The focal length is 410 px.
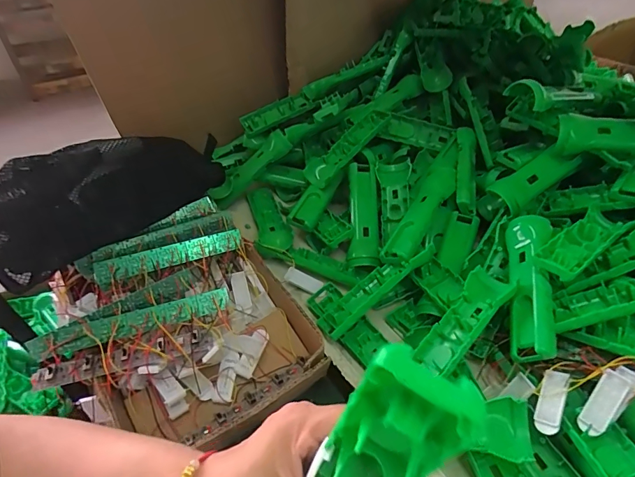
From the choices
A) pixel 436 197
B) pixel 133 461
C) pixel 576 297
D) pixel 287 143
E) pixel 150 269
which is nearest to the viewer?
pixel 133 461

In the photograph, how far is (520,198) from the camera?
492 mm

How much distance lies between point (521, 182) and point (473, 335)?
216mm

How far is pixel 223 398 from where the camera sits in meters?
0.426

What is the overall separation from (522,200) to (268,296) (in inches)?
13.06

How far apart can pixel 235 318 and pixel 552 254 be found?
34.7cm

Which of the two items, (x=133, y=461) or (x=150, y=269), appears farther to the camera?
(x=150, y=269)

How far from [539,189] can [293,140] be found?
34.1 cm

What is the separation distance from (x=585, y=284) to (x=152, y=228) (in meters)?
0.465

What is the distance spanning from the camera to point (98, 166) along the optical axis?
1.382 ft

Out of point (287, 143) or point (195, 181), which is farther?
point (287, 143)

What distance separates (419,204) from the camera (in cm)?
53.1

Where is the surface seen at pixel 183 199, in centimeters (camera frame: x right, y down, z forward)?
(-15.9, -4.6, 48.2)

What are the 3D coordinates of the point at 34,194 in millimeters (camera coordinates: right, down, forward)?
(-278, -43, 399)

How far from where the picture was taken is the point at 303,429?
0.208 meters

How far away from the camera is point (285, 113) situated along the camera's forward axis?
2.068 feet

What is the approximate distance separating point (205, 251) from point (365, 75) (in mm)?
393

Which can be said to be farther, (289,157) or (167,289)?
(289,157)

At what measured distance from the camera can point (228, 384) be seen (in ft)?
1.421

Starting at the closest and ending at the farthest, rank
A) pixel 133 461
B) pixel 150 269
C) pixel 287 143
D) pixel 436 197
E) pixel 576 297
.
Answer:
1. pixel 133 461
2. pixel 576 297
3. pixel 150 269
4. pixel 436 197
5. pixel 287 143

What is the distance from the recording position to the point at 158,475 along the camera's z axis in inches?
8.93

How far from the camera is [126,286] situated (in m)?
0.442

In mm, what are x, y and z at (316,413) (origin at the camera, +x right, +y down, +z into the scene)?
(-1, 91, 212)
